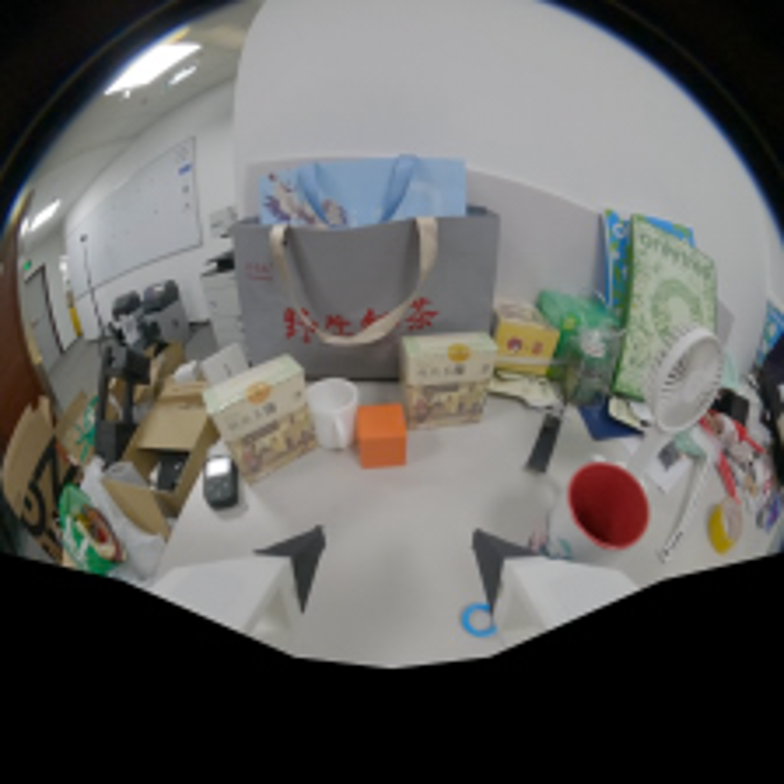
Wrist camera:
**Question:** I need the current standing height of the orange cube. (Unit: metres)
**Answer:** 0.053 metres

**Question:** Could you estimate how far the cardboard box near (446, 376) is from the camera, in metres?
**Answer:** 0.321 metres

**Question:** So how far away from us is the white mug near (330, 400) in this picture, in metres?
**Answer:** 0.369 metres

